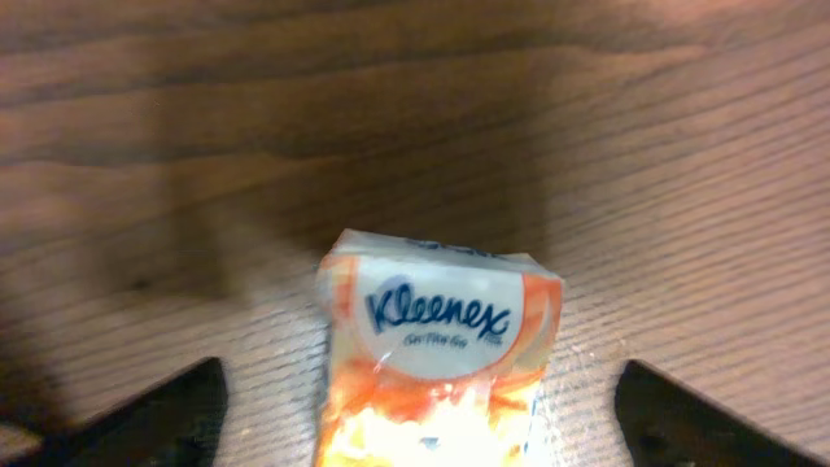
The small orange packet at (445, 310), left or right of the fingertips, and how much, in cm?
right 0.6
